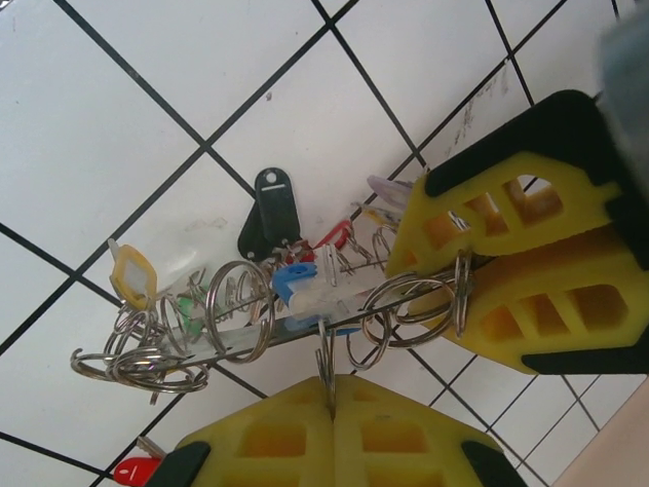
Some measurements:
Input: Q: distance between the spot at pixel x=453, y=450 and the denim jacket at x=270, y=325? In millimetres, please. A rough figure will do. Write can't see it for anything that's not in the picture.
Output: can't see it
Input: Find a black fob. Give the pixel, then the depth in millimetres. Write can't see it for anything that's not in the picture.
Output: x=270, y=210, 248 mm
